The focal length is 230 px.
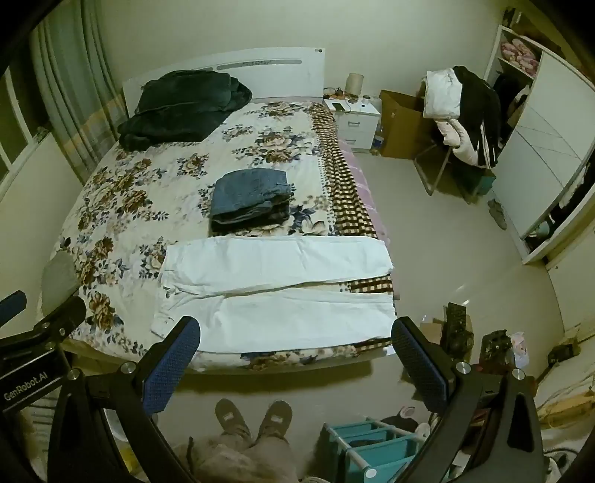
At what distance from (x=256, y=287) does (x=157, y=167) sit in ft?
3.361

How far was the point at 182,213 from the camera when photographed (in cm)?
98.5

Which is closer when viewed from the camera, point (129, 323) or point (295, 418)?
point (129, 323)

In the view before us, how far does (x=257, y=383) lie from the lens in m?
1.111

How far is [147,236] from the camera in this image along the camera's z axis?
0.911m

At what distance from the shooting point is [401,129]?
2.013 meters

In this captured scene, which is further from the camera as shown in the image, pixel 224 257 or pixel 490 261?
pixel 490 261

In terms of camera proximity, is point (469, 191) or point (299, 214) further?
point (469, 191)

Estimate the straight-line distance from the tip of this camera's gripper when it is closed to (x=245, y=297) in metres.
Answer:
0.746

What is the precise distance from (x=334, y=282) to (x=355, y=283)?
0.298 feet

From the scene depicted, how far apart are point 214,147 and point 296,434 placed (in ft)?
5.811

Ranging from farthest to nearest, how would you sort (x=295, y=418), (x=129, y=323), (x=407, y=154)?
1. (x=407, y=154)
2. (x=295, y=418)
3. (x=129, y=323)

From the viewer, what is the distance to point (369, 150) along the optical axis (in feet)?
7.688

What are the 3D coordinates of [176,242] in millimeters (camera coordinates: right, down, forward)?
(-533, -32, 906)

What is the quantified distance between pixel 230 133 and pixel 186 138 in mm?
310

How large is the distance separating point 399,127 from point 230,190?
2028 millimetres

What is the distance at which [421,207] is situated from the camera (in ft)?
6.438

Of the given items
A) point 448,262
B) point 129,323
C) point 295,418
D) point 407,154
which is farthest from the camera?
point 407,154

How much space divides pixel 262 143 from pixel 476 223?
90.53 inches

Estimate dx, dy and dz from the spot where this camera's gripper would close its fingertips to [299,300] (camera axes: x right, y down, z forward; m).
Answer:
(0.008, 0.157, 0.719)

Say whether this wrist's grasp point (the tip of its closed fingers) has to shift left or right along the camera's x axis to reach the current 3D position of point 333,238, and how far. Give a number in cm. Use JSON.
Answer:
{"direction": "right", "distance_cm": 15.0}

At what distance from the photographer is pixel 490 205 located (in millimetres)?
2094

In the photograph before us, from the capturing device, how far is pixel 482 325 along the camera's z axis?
131.8 centimetres

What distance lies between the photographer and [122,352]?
0.636 meters

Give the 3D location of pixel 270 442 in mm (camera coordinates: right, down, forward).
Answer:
(-130, 924, 793)

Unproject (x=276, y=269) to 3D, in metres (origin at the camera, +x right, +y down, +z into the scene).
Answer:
(-0.079, 0.077, 0.875)

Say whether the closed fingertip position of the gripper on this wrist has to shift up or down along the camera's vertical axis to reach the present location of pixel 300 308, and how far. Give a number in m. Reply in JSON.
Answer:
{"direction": "down", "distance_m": 0.183}
